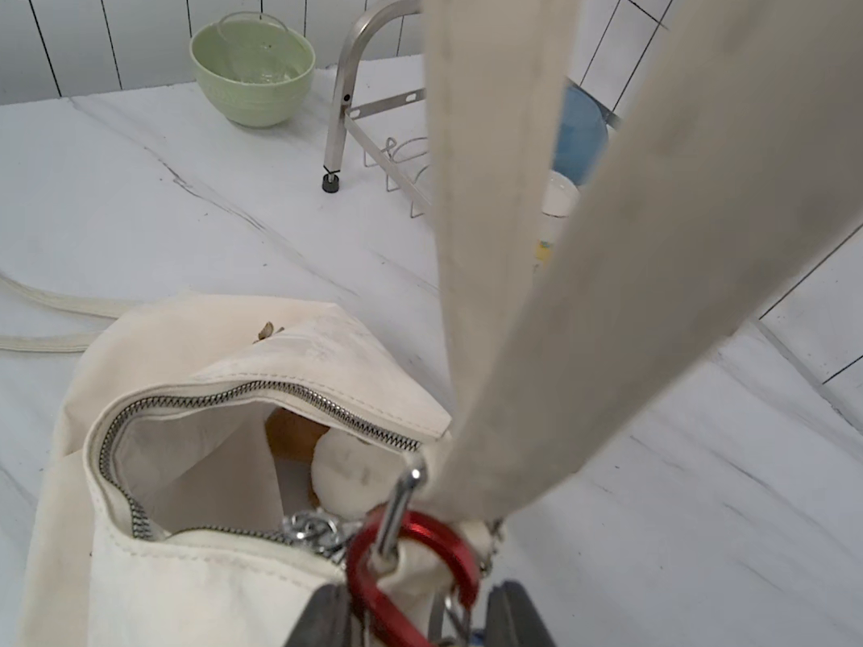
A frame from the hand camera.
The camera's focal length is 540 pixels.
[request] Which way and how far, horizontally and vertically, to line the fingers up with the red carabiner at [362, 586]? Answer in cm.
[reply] 1.1 centimetres left, 0.3 centimetres up
